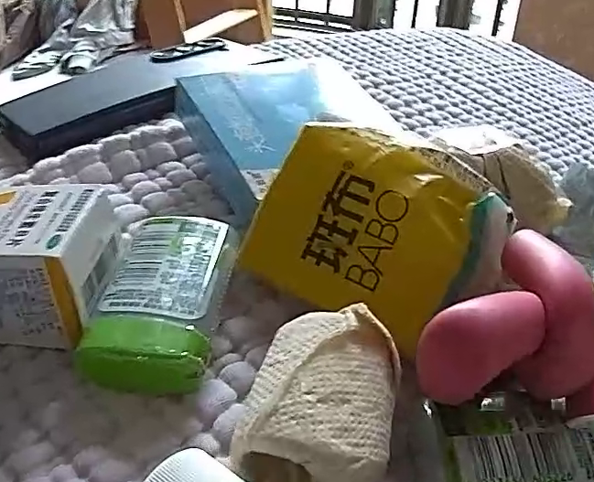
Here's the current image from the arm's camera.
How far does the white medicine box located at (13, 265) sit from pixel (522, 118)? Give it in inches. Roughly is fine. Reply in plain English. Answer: I'd say 12 in.
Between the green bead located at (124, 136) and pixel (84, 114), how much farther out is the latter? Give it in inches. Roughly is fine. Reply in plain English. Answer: No green bead in view, so I can't say.
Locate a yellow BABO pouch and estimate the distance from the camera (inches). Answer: (361, 233), 6 in
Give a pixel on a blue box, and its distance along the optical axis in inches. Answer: (260, 114), 9 in
